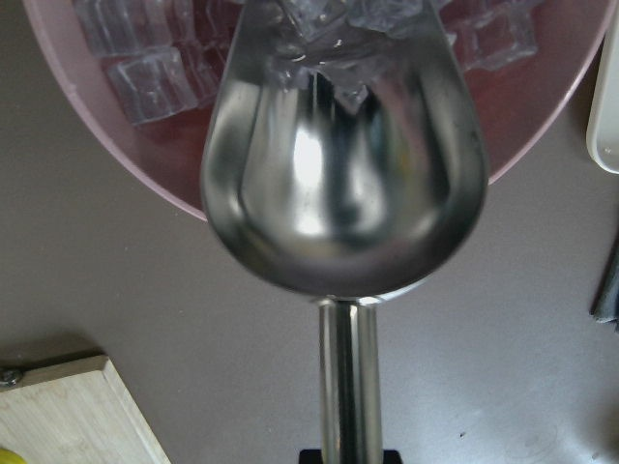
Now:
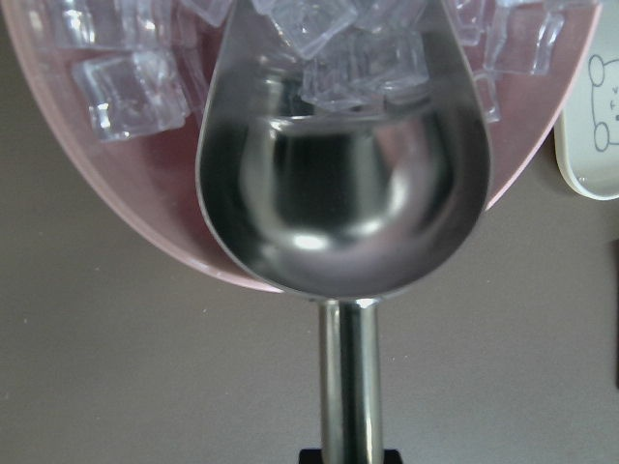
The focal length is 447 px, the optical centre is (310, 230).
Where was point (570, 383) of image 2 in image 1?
[548, 307]
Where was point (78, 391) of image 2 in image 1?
[167, 293]
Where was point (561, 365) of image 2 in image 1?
[544, 295]
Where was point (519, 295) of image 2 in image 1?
[521, 242]
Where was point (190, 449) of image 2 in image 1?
[245, 332]
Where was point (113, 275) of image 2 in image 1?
[189, 218]
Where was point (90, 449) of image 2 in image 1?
[176, 328]
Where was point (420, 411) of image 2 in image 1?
[419, 319]
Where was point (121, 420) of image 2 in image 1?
[197, 313]
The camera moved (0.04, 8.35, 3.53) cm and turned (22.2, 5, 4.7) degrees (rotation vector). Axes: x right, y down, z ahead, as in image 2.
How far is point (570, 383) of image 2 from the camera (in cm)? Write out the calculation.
In image 1: (548, 307)
Lens distortion: small
Without the rotation = (548, 307) rotated by (-22.2, -5, -4.7) degrees = (543, 478)
Disparity in y = 478 − 383 = 95 px
Pixels from centre = 478 − 230 = 248 px
Depth = (focal length × move down − pixels from centre × move ahead) ÷ disparity = (447 × 8.35 − 248 × 3.53) ÷ 95 = (3732.45 − 875.44) ÷ 95 = 2857.01 ÷ 95 = 30.1 cm
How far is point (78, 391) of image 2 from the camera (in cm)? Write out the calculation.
In image 1: (167, 293)
Lens distortion: small
Without the rotation = (167, 293) rotated by (-22.2, -5, -4.7) degrees = (111, 513)
Disparity in y = 513 − 391 = 122 px
Pixels from centre = 513 − 230 = 283 px
Depth = (focal length × move down − pixels from centre × move ahead) ÷ disparity = (447 × 8.35 − 283 × 3.53) ÷ 122 = (3732.45 − 998.99) ÷ 122 = 2733.46 ÷ 122 = 22.4 cm
